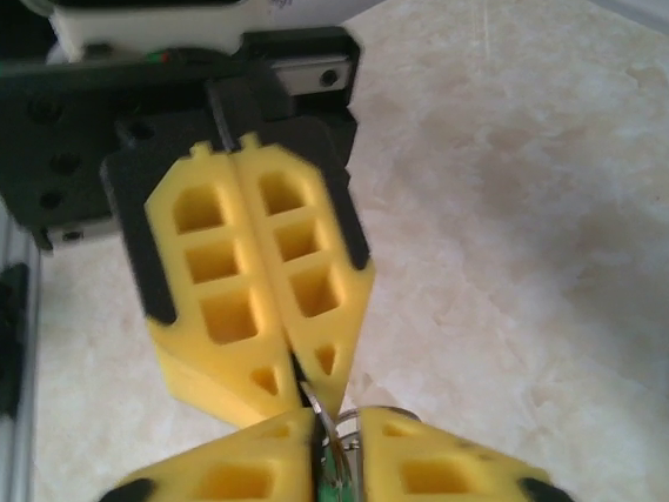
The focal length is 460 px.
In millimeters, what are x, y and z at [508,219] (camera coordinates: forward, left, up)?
(387, -146, 27)

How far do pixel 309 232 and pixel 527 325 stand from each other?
10.63 inches

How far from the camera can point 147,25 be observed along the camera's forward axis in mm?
121

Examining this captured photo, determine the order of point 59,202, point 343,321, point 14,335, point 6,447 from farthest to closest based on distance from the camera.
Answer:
point 14,335, point 6,447, point 59,202, point 343,321

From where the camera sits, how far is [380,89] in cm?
54.4

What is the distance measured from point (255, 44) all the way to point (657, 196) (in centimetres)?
36.0

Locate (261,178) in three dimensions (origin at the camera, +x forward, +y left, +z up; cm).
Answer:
(10.6, 1.7, 1.7)

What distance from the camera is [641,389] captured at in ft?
0.932

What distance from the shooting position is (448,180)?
431 mm

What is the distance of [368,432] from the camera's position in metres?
0.078

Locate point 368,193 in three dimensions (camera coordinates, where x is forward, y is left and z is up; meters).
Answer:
(0.450, -0.033, 0.056)

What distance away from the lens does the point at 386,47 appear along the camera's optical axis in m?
0.593

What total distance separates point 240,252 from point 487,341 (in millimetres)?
274

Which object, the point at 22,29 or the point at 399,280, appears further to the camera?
the point at 399,280

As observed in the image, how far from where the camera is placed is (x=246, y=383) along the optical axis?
91 millimetres

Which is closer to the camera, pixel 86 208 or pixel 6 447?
pixel 86 208

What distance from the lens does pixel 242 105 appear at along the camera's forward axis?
11.0cm

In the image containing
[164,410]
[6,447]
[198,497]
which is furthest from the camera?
[6,447]

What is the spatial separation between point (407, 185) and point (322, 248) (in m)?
0.349

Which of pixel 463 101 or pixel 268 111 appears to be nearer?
pixel 268 111

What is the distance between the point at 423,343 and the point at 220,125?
0.888 feet

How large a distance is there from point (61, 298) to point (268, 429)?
1.620 feet

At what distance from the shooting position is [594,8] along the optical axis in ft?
1.701
